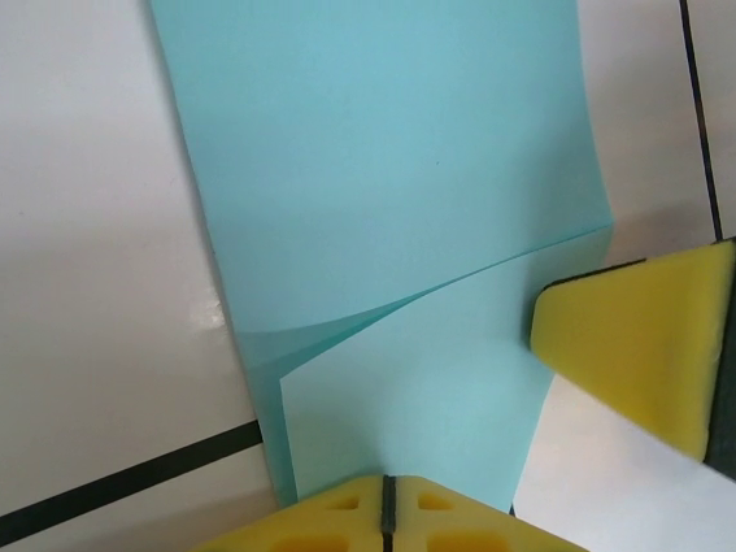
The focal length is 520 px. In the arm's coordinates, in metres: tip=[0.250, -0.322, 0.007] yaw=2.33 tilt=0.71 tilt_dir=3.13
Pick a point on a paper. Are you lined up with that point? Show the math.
Paper: pixel (384, 150)
Going straight down, the gripper lands at: (380, 497)
Gap right in the image ≈ 0.000 m
Gap up in the image ≈ 0.065 m
Image right, in the arm's axes = (cos(yaw), sin(yaw)) = (cos(2.33), sin(2.33)) = (-0.688, 0.725)
Image up, in the arm's axes = (-sin(yaw), cos(yaw)) = (-0.725, -0.688)
Move = gap right × image right + gap up × image up = 0.000 × (-0.688, 0.725) + 0.065 × (-0.725, -0.688) = (-0.047, -0.045) m
New position = tip + move = (0.250, -0.322) + (-0.047, -0.045) = (0.203, -0.367) m
Length of the move = √((-0.047)² + (-0.045)²) = 0.065 m
Lined up (within 0.02 m)? 0.065 ≥ 0.02, so no
